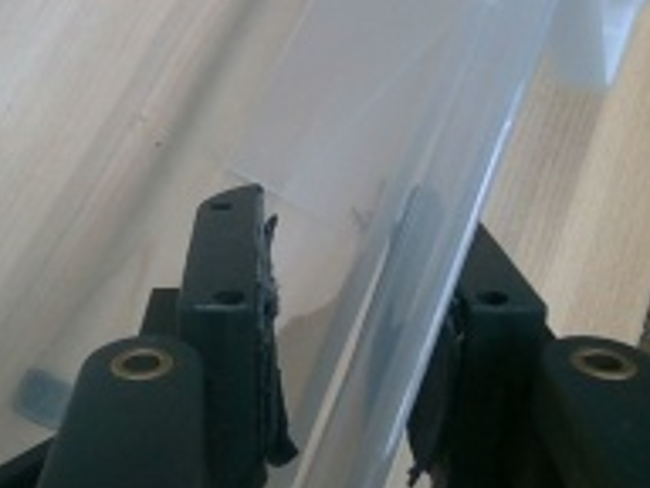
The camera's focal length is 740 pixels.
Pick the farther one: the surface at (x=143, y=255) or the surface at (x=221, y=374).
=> the surface at (x=143, y=255)
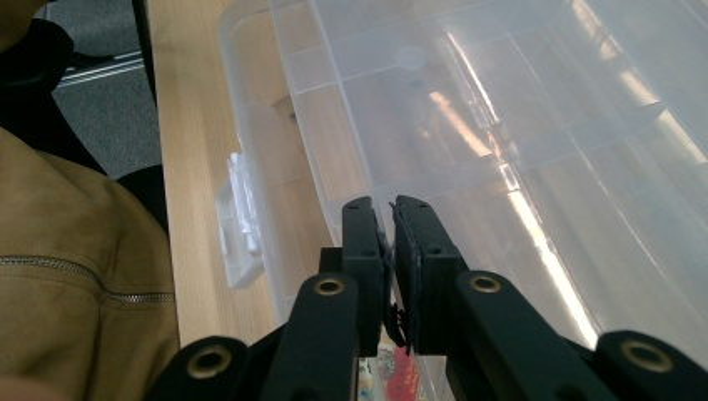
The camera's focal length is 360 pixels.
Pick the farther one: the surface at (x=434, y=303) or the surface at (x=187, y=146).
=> the surface at (x=187, y=146)
